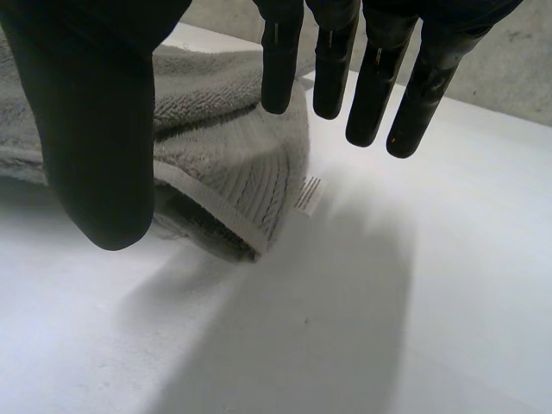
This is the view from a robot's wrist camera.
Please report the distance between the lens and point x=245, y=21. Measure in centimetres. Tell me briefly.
In camera coordinates, point x=245, y=21 has a depth of 64.1 cm.
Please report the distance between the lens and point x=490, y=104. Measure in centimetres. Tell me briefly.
In camera coordinates, point x=490, y=104 has a depth of 54.2 cm.
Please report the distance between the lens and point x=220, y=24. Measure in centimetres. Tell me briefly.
In camera coordinates, point x=220, y=24 has a depth of 66.4 cm.
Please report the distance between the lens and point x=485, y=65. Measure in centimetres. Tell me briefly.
In camera coordinates, point x=485, y=65 has a depth of 52.3 cm.
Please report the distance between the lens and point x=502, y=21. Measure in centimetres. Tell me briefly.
In camera coordinates, point x=502, y=21 has a depth of 49.1 cm.
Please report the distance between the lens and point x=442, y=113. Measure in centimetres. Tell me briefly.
In camera coordinates, point x=442, y=113 has a depth of 50.5 cm.
